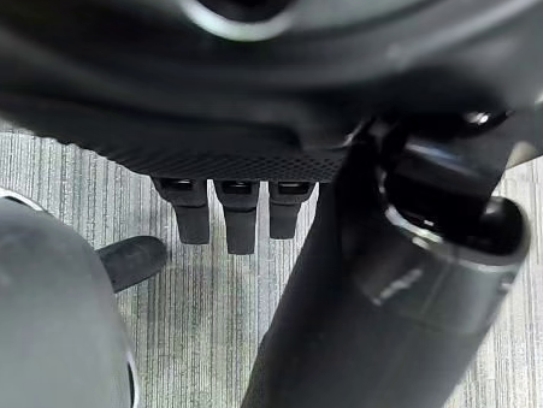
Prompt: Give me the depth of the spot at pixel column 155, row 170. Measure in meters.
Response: 0.089 meters

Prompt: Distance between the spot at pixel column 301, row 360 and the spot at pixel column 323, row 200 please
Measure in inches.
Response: 1.3 inches

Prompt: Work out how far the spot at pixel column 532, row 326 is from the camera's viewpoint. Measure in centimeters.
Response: 85.0 centimeters

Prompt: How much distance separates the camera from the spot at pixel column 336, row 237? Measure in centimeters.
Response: 6.4 centimeters

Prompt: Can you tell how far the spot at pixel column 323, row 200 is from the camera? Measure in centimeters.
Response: 7.2 centimeters

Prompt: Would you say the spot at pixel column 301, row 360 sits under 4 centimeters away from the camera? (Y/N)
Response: N

